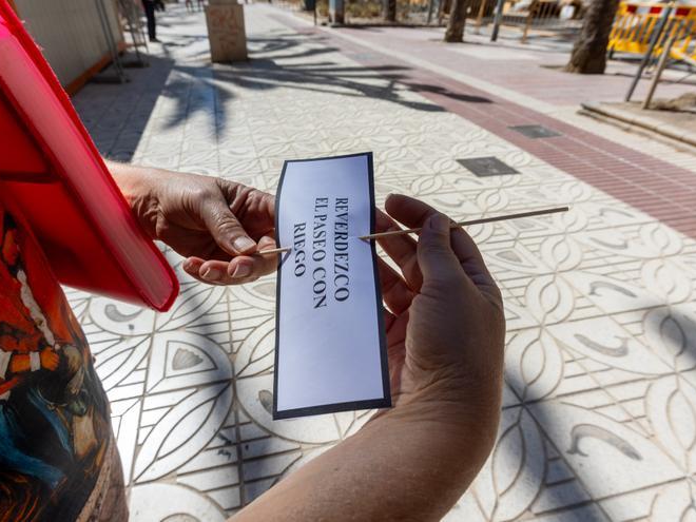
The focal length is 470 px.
Operator: How far from the camera would you say the white paper strip is?
Robot: That's 0.321 m.
Operator: Give me the depth of pixel 485,408.
Robot: The depth is 0.299 m.
Operator: Depth-wise, which is further back, pixel 366,217 or pixel 199,204?
Robot: Pixel 199,204 is further away.
Operator: Pixel 366,217 from the white paper strip at 328,290, distance?
Robot: My estimate is 0.063 m.
Operator: How far away does pixel 179,192 sit from the point where this was shot?
Robot: Estimated at 0.456 m.
